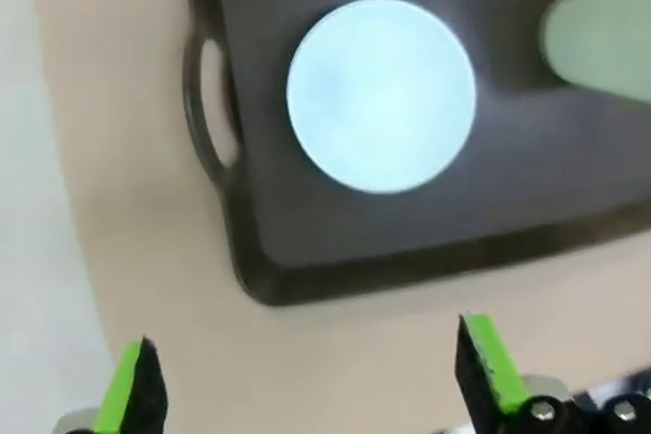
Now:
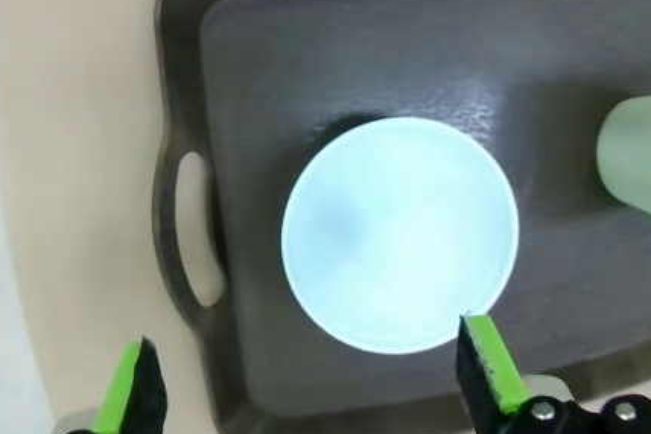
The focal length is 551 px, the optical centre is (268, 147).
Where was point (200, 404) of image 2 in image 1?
[222, 256]
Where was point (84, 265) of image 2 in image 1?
[124, 138]
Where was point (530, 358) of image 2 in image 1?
[499, 216]
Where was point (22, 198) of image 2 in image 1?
[70, 85]
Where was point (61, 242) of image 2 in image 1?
[105, 120]
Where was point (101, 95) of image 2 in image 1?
out of view
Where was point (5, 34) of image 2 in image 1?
out of view
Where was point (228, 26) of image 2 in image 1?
out of view
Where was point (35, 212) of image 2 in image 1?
[82, 96]
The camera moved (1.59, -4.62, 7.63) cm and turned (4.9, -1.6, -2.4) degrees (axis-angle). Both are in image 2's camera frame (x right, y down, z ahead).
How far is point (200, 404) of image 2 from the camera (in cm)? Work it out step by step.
Same point in image 1: (222, 256)
Lens distortion: too large to triangulate
Depth by eye ≈ 31.4 cm
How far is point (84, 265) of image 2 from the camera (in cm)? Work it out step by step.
Same point in image 1: (124, 138)
Lens distortion: too large to triangulate
Depth by eye ≈ 30.1 cm
